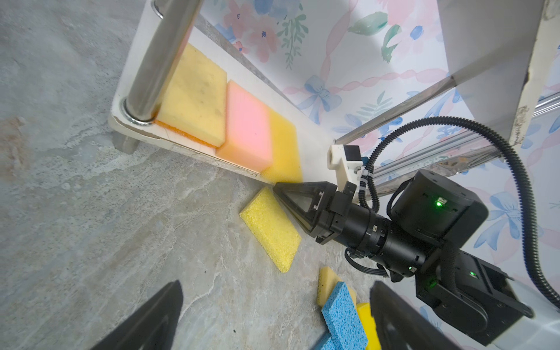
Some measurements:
Input: In a horizontally flipped copy of this photo, is the pink sponge at (246, 150) to the right or left of the blue sponge at (339, 311)?
Output: Right.
Input: To keep clear of the blue sponge at (339, 311), which way should the gripper head, right or left, from the camera's view?
Output: Left.
